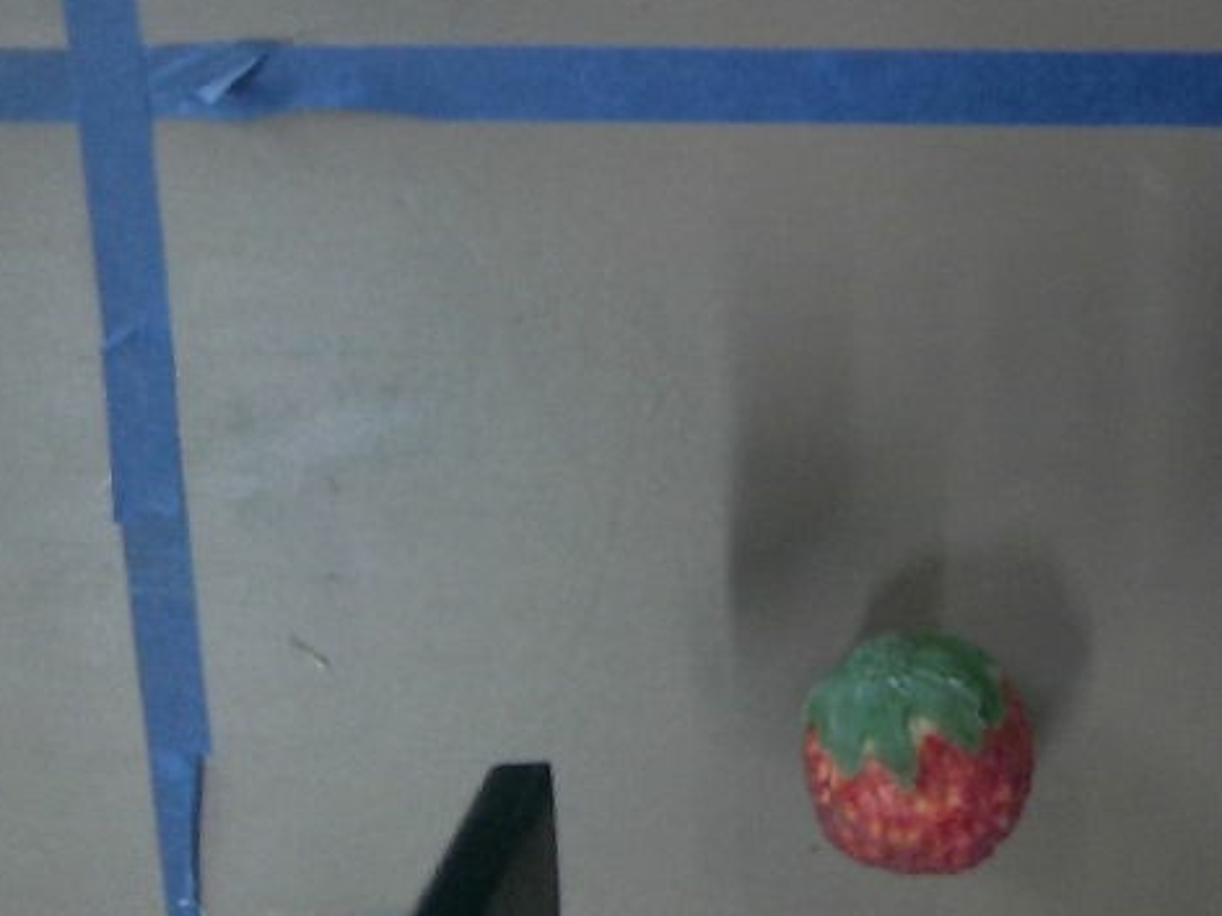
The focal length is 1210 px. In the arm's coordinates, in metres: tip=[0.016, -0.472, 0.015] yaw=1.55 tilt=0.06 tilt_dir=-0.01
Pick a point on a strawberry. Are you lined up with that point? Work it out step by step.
Strawberry: at (914, 730)
Spot straight below the gripper: (886, 793)
Gap right in the image ≈ 0.004 m
Gap up in the image ≈ 0.010 m
Image right, in the arm's axes = (cos(yaw), sin(yaw)) = (cos(1.55), sin(1.55)) = (0.021, 1.000)
Image up, in the arm's axes = (-sin(yaw), cos(yaw)) = (-1.000, 0.021)
Move = gap right × image right + gap up × image up = 0.004 × (0.021, 1.000) + 0.010 × (-1.000, 0.021) = (-0.010, 0.004) m
Goal = tip + move = (0.016, -0.472) + (-0.010, 0.004) = (0.006, -0.468) m
Distance to move = √((-0.010)² + 0.004²) = 0.011 m
Lined up (within 0.02 m)? 0.011 < 0.02, so yes
